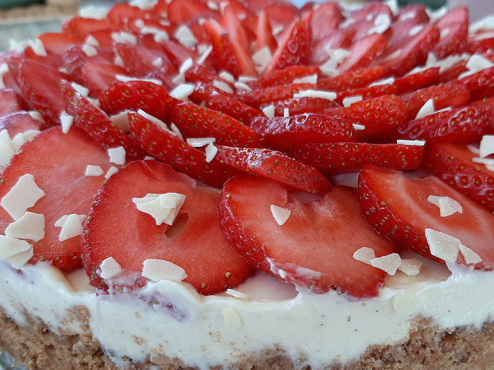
1. I want to know how far the red strawberry at pixel 303,236 is from the camera. Measure in cm.
~19.3 cm
2. At what distance from the camera does the spot at 317,141 appear (cm)?
~21.2 cm
3. Tell me the distance between the camera and the spot at 295,309. Measure in cm.
~19.1 cm
4. Estimate the distance from the camera to the spot at 79,224. Measure in cm.
~20.2 cm
5. distance the red strawberry at pixel 303,236 and the spot at 295,309
Measure in cm.
~1.6 cm
6. I'm wondering how far the spot at 439,326 is from the spot at 317,141. Measure in cm.
~5.4 cm
